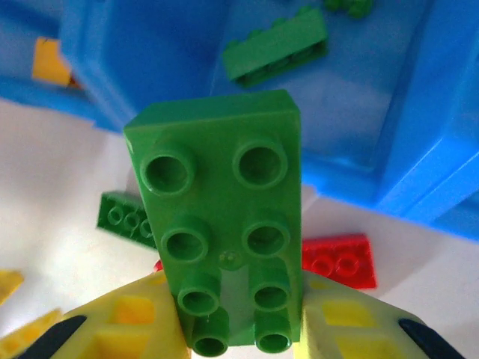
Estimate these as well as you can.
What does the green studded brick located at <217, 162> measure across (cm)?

3.3

